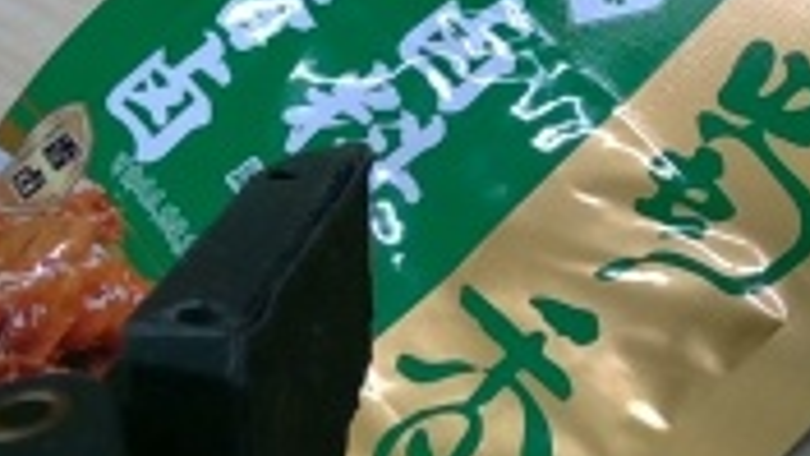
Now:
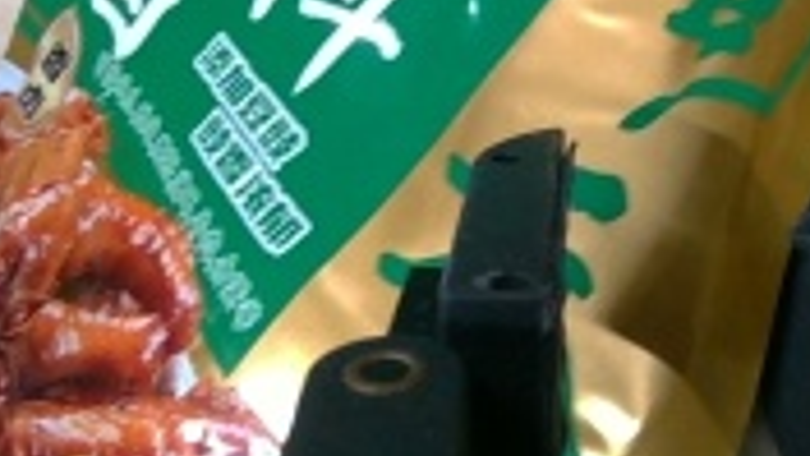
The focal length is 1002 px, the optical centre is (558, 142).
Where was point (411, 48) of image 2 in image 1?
[430, 197]
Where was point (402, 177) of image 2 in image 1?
[420, 298]
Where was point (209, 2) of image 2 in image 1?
[240, 128]
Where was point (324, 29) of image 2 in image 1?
hidden
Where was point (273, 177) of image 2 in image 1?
hidden
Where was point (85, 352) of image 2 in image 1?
hidden
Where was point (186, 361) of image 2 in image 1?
hidden
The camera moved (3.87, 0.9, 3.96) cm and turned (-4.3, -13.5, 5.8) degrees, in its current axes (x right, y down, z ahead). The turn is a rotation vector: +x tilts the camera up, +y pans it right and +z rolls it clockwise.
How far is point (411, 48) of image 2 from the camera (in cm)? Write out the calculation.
In image 1: (430, 197)
Lens distortion: small
Corrected for the turn = (430, 197) rotated by (4.3, 13.5, -5.8) degrees = (669, 122)
Shift in x = 669 - 411 = 258 px
Pixels from centre = 669 - 558 = 111 px
Depth = (focal length * move right - pixels from centre * move ahead) / shift = (1002 * 3.87 - 111 * 3.96) / 258 = (3877.74 - 439.56) / 258 = 3438.18 / 258 = 13.3 cm
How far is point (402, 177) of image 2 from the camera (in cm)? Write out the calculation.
In image 1: (420, 298)
Lens distortion: small
Corrected for the turn = (420, 298) rotated by (4.3, 13.5, -5.8) degrees = (670, 222)
Shift in x = 670 - 402 = 268 px
Pixels from centre = 670 - 558 = 112 px
Depth = (focal length * move right - pixels from centre * move ahead) / shift = (1002 * 3.87 - 112 * 3.96) / 268 = (3877.74 - 443.52) / 268 = 3434.22 / 268 = 12.8 cm
